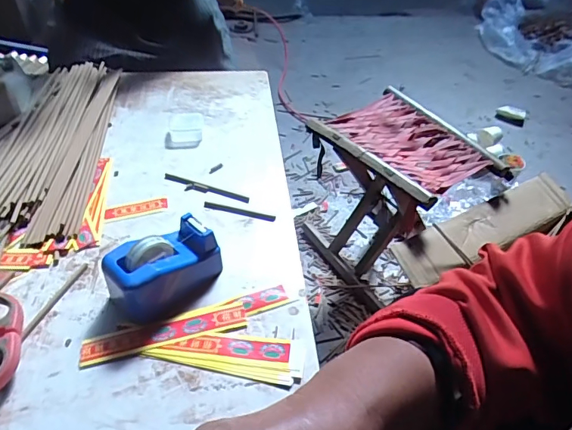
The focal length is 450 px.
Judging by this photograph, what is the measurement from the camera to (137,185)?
545 millimetres

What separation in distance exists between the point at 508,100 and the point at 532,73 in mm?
269

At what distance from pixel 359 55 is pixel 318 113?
41.9 cm

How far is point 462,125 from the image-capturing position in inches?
60.76

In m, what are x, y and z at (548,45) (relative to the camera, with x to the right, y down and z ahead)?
(1.117, -0.720, 1.925)

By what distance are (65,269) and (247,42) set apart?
1706 millimetres

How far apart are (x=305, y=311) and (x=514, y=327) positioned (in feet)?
0.596

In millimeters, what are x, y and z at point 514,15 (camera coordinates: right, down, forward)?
(1010, -882, 2001)

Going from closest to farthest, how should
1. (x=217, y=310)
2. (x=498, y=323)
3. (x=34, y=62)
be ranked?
(x=498, y=323)
(x=217, y=310)
(x=34, y=62)

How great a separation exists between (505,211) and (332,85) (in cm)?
96.7

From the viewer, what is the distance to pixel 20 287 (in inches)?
16.68

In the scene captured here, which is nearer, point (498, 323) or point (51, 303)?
point (498, 323)

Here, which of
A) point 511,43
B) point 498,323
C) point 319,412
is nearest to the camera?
point 319,412

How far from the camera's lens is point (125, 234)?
479mm

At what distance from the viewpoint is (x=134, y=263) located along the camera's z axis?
0.392 m

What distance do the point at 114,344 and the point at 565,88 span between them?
6.199 ft

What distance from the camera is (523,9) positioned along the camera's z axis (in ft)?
6.583

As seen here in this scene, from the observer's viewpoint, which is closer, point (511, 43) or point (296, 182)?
point (296, 182)

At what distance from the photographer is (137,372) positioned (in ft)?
1.201

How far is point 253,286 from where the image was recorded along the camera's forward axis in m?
0.432

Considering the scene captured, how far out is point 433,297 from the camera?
30.2 centimetres

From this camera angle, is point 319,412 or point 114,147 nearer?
point 319,412

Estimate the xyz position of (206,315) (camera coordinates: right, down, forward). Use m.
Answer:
(-0.071, 0.090, 0.405)
